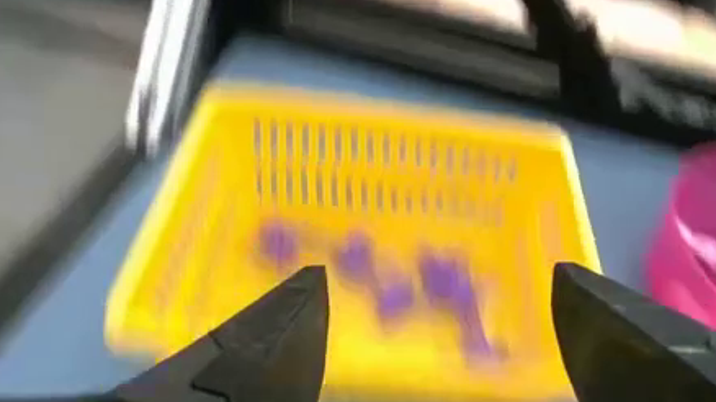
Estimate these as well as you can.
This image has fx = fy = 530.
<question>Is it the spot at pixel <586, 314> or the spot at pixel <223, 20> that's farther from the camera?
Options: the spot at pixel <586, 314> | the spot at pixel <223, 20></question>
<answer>the spot at pixel <223, 20></answer>
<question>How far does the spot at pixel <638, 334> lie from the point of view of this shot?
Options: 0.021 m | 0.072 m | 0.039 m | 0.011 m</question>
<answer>0.072 m</answer>
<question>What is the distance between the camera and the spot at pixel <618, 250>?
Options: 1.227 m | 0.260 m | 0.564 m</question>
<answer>0.260 m</answer>
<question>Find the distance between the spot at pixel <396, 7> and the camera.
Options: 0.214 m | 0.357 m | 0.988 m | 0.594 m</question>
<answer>0.357 m</answer>
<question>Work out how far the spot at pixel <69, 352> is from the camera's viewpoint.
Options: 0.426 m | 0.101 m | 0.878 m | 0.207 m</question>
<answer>0.207 m</answer>
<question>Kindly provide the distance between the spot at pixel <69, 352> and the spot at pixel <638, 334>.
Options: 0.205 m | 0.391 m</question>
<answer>0.205 m</answer>
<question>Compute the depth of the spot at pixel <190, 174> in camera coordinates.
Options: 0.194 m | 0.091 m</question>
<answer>0.194 m</answer>
